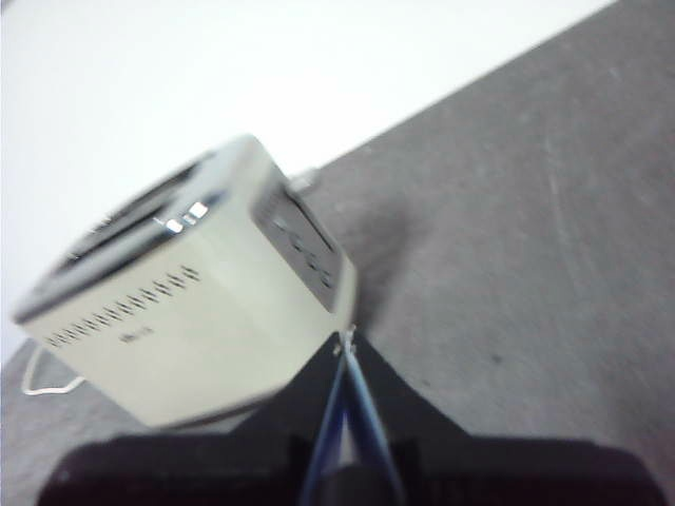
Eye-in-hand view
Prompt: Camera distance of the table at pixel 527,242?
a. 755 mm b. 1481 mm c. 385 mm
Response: c

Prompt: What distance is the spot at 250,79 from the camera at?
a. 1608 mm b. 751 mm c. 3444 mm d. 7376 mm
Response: b

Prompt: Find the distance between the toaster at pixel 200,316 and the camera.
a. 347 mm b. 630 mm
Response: a

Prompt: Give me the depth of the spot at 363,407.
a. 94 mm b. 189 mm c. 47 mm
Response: a

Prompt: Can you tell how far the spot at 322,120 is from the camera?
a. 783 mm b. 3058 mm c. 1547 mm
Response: a

